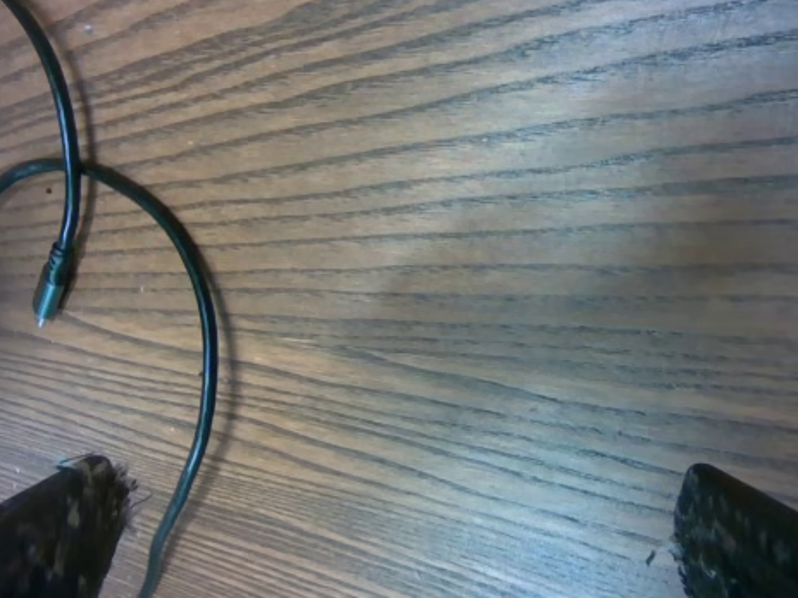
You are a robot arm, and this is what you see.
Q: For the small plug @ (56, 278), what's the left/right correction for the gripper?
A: 14.0cm left.
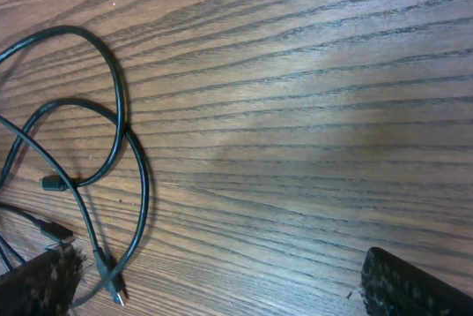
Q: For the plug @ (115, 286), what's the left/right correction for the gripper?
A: 8.5cm left.
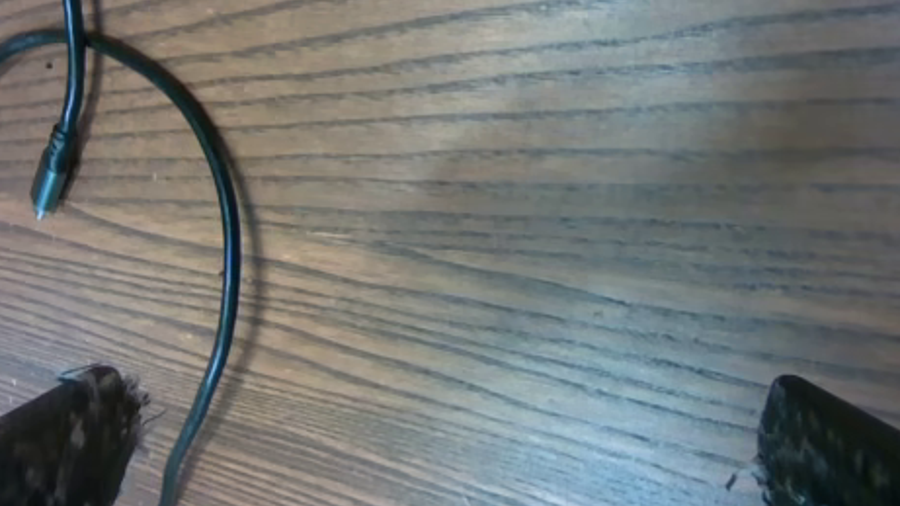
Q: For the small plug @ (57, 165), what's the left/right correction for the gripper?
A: 14.0cm left.
